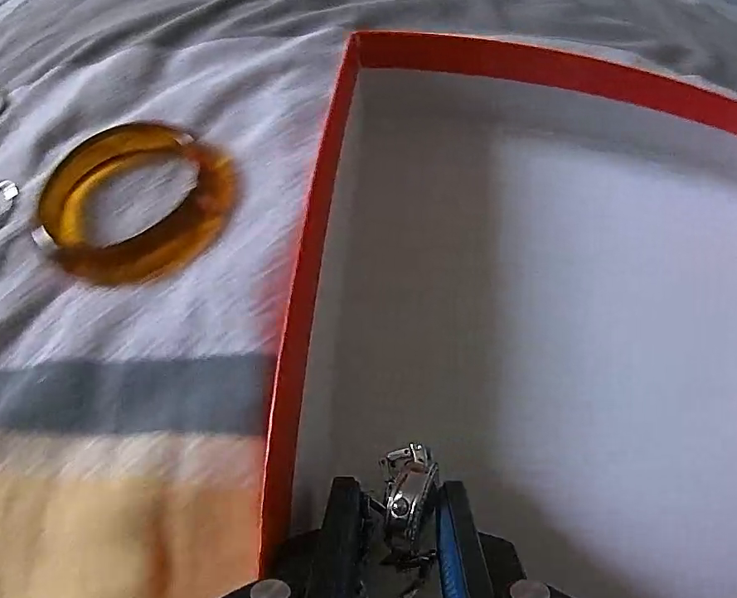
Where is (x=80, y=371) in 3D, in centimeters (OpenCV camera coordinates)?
(-8.8, 1.9, 13.7)

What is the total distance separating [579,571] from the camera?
0.368 feet

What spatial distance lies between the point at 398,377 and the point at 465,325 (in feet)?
0.085

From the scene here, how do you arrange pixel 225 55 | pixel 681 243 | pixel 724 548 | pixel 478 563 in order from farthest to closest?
pixel 225 55 → pixel 681 243 → pixel 724 548 → pixel 478 563

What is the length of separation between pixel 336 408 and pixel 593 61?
0.148 meters

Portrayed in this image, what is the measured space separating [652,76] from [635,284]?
8.0 centimetres

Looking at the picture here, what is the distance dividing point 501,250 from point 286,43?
157mm

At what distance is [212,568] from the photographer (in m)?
0.105

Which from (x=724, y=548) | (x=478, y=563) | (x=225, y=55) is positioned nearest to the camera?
(x=478, y=563)

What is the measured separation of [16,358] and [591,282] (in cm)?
19.1

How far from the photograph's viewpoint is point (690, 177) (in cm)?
18.1

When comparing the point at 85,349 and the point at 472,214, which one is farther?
the point at 472,214

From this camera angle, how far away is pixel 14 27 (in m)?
0.286

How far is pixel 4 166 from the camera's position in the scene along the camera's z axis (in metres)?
0.190

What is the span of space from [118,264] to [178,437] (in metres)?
0.069

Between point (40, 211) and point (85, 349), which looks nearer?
point (85, 349)

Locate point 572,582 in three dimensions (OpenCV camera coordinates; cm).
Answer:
(5.3, 7.3, 11.1)

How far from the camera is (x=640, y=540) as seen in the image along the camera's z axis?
115mm

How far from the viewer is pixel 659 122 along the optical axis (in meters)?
0.169

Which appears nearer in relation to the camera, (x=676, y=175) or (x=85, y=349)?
(x=85, y=349)

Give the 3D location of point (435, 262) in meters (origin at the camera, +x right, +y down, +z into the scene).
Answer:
(0.021, -0.011, 0.159)

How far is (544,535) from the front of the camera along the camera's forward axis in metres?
0.118

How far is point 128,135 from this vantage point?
0.622ft
